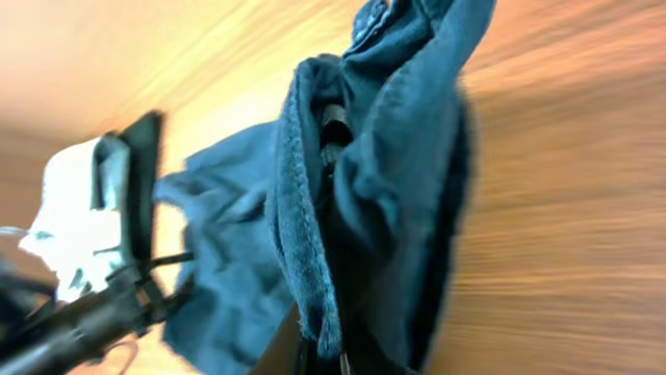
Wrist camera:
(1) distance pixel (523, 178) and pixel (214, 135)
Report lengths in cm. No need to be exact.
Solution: about 37 cm
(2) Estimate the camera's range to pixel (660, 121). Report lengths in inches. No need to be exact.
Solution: about 7 in
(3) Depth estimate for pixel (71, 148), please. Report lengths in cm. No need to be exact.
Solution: about 56 cm
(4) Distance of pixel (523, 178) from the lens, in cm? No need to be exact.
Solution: about 21 cm
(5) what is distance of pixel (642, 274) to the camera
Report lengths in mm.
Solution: about 169 mm
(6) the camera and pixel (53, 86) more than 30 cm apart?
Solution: yes
